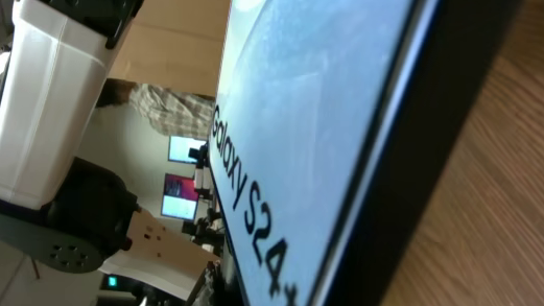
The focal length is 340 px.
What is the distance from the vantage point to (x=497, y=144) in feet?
0.949

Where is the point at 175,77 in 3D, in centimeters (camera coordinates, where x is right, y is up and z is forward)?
(-23.8, 18.5, 82.2)

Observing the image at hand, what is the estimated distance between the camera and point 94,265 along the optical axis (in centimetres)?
30.8

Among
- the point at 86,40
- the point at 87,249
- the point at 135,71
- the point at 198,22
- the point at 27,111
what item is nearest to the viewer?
the point at 86,40

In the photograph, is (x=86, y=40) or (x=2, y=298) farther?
(x=2, y=298)

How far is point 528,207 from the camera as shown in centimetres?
25.5

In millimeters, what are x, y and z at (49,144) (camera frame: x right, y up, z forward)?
(-165, 6, 238)

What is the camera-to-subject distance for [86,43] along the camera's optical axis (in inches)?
7.73

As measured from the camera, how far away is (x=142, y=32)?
0.768 meters

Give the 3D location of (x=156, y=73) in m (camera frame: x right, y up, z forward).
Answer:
(-0.286, 0.195, 0.817)

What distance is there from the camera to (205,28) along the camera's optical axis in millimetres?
762

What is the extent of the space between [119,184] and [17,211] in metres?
0.100

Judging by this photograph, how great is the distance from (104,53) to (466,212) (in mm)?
312

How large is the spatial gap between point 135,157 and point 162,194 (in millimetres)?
472

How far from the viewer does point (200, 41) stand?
30.56 inches

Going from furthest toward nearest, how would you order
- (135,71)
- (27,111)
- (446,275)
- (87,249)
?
(135,71), (446,275), (87,249), (27,111)

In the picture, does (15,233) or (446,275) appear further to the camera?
(446,275)

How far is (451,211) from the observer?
322 millimetres

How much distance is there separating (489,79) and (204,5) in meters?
0.602

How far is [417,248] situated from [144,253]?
0.282 meters

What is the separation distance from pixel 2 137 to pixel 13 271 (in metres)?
3.975

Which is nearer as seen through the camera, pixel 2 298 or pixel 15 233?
pixel 15 233

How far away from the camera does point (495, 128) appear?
29.3 cm
